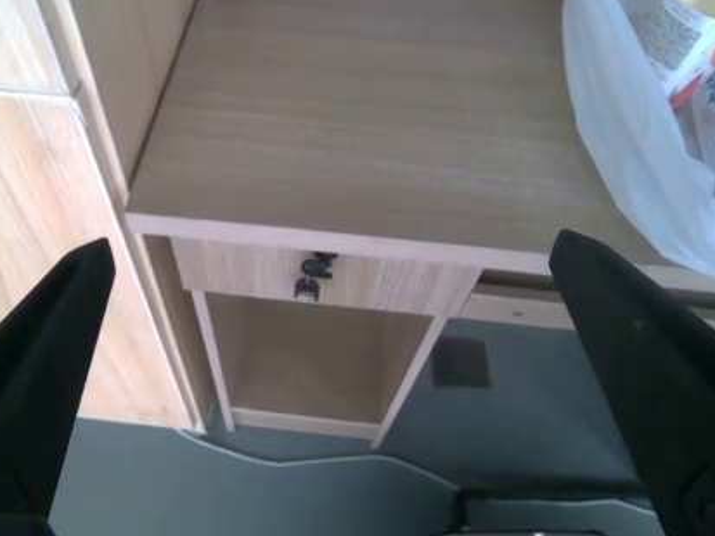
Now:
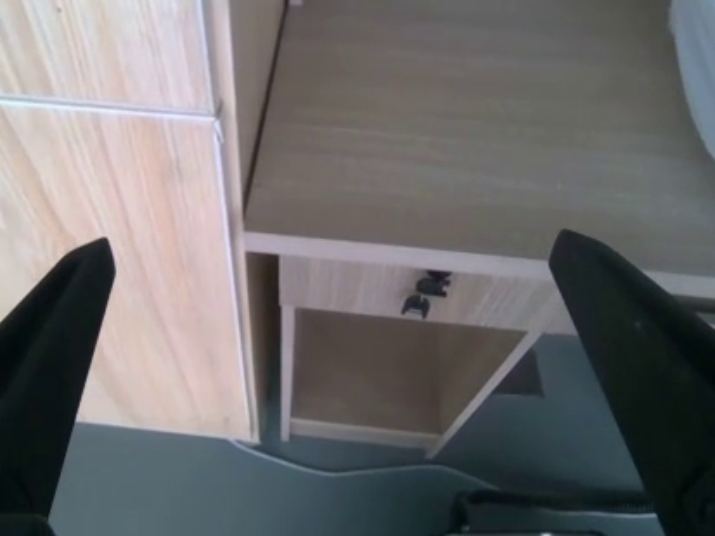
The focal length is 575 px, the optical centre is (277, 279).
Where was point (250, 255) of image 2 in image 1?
[147, 238]
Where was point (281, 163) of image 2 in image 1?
[170, 146]
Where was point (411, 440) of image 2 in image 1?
[353, 429]
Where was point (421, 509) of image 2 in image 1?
[362, 498]
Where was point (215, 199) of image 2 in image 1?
[93, 180]
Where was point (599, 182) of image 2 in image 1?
[483, 165]
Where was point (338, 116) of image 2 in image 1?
[233, 101]
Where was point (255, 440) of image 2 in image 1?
[199, 429]
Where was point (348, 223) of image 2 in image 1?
[228, 204]
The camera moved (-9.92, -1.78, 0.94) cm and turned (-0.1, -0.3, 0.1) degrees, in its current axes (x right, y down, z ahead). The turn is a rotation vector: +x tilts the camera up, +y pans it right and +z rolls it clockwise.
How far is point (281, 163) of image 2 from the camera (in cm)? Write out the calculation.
Match in image 1: (170, 146)
Lens distortion: small
Without the rotation = (170, 146) rotated by (0.1, 0.3, -0.1) degrees = (173, 145)
Shift in x = 173 - 281 = -108 px
Pixels from centre = 173 - 277 = -104 px
Depth = (focal length · move right - pixels from centre · move ahead) / shift = (575 · (-9.92) - (-104) · 0.94) / (-108) = (-5704 - (-97.76)) / (-108) = -5606.24 / (-108) = 51.9 cm
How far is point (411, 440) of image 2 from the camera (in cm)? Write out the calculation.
Match in image 1: (353, 429)
Lens distortion: small
Without the rotation = (353, 429) rotated by (0.1, 0.3, -0.1) degrees = (356, 428)
Shift in x = 356 - 411 = -55 px
Pixels from centre = 356 - 277 = 79 px
Depth = (focal length · move right - pixels from centre · move ahead) / shift = (575 · (-9.92) - 79 · 0.94) / (-55) = (-5704 - 74.26) / (-55) = -5778.26 / (-55) = 105.1 cm
